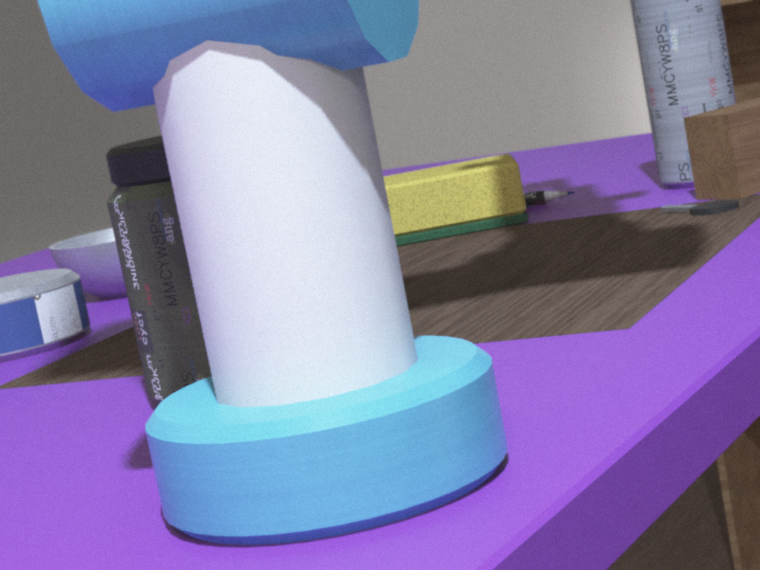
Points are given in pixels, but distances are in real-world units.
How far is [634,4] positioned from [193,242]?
611 millimetres

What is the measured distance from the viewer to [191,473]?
490 millimetres

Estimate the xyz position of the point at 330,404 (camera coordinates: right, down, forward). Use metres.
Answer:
(-0.014, 0.033, 0.483)

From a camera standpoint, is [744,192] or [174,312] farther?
[744,192]

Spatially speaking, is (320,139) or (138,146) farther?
(138,146)

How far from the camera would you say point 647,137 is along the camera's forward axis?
4.642 feet

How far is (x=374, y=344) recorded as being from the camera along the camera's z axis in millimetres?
499

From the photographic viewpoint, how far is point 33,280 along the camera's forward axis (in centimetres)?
92.1

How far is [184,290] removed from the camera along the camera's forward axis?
0.663 meters

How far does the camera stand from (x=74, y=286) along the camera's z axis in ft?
3.006

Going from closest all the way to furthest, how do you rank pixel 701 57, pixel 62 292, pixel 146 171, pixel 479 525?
1. pixel 479 525
2. pixel 146 171
3. pixel 62 292
4. pixel 701 57

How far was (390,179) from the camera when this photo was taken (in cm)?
107.6

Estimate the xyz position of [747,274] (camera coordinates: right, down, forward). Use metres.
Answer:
(0.158, -0.005, 0.748)

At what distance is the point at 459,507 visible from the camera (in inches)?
19.13

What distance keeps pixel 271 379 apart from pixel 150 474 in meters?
0.115

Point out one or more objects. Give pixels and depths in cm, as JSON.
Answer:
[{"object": "sponge", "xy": [456, 200], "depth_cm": 103.8}]

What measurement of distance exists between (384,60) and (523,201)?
558 mm

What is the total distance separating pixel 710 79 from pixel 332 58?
60.2 centimetres
